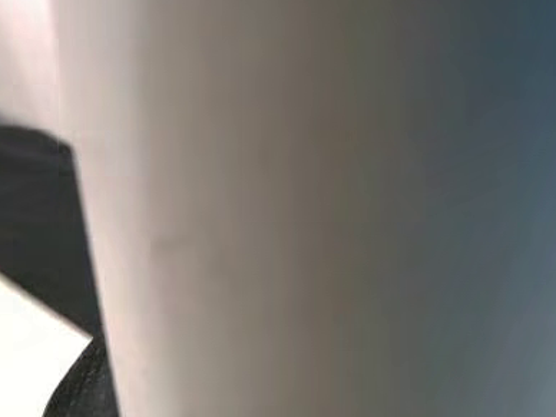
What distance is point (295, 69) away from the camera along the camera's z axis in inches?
1.93

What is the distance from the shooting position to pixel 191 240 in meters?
0.056

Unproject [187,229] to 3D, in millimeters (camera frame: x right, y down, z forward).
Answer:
(-9, 2, 56)

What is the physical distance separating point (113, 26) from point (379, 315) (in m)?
0.036

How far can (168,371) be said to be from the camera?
2.44 inches

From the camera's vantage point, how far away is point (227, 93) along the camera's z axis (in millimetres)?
51

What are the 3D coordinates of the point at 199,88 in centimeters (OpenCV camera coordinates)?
(-0.7, -1.1, 5.2)

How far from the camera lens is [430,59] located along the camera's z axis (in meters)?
0.048

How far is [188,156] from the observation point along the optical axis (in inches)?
2.12

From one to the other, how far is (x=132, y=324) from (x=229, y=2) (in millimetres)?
36

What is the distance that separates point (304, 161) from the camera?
2.01 inches

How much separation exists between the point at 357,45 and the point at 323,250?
0.018m

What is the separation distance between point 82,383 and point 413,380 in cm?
4.4

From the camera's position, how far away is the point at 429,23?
47mm

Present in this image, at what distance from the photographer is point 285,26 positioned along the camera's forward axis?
4.8 cm

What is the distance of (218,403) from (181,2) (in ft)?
0.129

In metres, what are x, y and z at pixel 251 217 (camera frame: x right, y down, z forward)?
(-0.002, 0.001, 0.053)

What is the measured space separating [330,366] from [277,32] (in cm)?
3.1
